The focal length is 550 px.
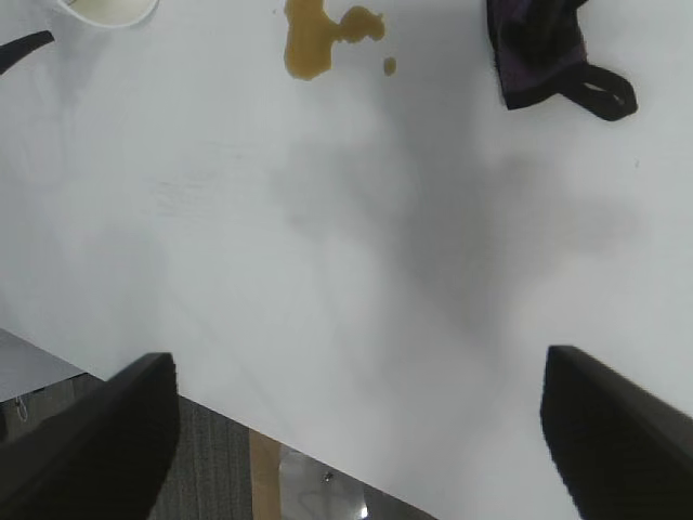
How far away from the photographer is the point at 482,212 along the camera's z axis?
296 millimetres

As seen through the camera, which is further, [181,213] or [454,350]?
[181,213]

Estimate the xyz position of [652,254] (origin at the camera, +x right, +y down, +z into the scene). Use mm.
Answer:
(137, 3, 254)

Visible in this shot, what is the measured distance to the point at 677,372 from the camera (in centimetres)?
25.5

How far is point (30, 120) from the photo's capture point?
54.0 centimetres

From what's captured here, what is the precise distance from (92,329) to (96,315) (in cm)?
1.7

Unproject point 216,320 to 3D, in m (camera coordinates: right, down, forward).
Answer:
(-0.103, 0.056, 0.428)

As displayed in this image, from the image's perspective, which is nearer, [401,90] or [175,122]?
[401,90]

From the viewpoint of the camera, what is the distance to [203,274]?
0.430 metres

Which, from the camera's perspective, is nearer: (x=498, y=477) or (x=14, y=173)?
(x=498, y=477)

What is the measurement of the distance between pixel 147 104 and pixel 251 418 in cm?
25.7

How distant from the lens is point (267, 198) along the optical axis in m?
0.382

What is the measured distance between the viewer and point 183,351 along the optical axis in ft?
1.496

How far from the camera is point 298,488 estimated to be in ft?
1.422

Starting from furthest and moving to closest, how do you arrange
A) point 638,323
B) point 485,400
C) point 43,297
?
point 43,297 → point 485,400 → point 638,323

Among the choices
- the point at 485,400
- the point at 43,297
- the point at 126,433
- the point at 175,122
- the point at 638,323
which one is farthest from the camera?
the point at 43,297

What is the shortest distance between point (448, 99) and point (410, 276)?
0.102m

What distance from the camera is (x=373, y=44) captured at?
0.320 metres

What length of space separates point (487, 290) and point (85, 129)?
1.260ft

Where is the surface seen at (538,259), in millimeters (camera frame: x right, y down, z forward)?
(96, 6, 283)

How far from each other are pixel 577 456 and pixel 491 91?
0.217 m

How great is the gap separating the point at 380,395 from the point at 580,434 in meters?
0.254

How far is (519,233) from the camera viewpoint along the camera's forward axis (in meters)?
0.287
